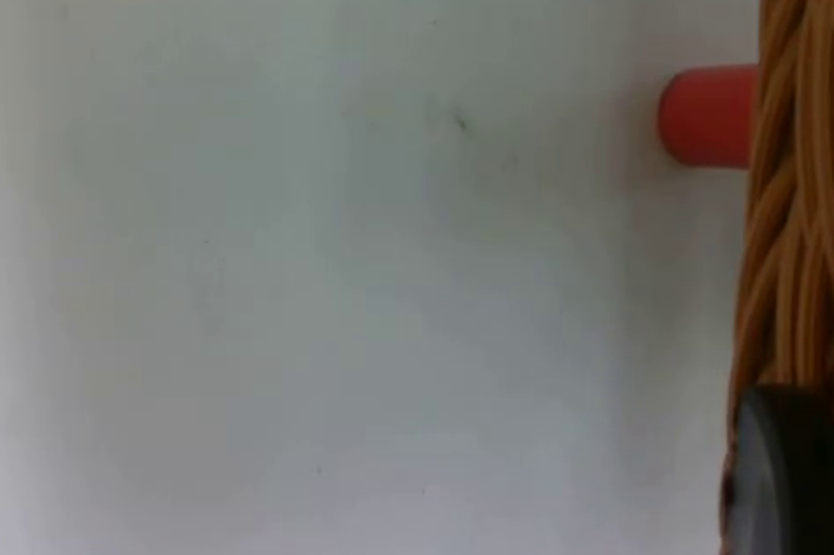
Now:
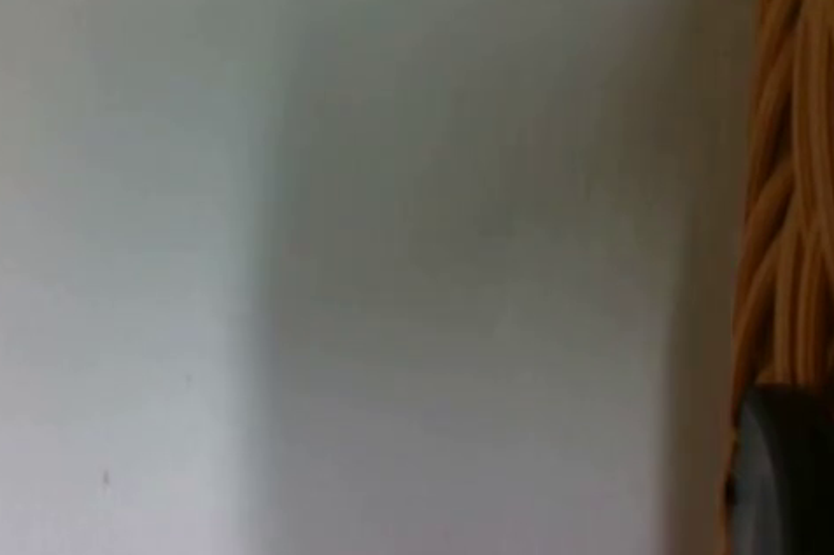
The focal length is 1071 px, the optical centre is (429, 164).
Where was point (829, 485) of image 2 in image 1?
on the gripper
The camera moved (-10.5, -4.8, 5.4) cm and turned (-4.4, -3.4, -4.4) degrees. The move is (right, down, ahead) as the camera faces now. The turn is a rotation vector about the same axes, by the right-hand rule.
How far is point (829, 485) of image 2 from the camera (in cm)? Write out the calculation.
Match in image 1: it moves with the camera, so can't triangulate
Estimated depth ≈ 11.8 cm
